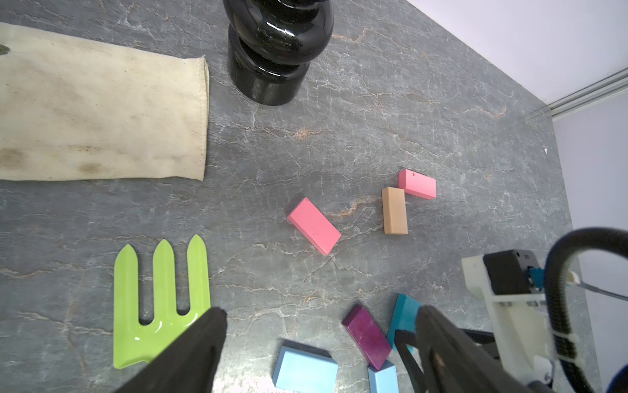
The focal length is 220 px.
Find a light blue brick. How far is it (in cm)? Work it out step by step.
Position in the image: (382, 380)
Edges: (369, 379), (397, 376)
Span in the image = sqrt((397 - 369)^2 + (379 - 376)^2) = 28 px
Actual span: about 3.1 cm
Depth = focal length * actual span / span in the image = 220 * 3.1 / 28 = 24.4 cm
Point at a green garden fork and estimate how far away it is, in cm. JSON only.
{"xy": [140, 343], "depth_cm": 17.8}
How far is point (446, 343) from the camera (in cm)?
7.2
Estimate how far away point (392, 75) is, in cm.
37.9
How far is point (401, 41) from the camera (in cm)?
41.1
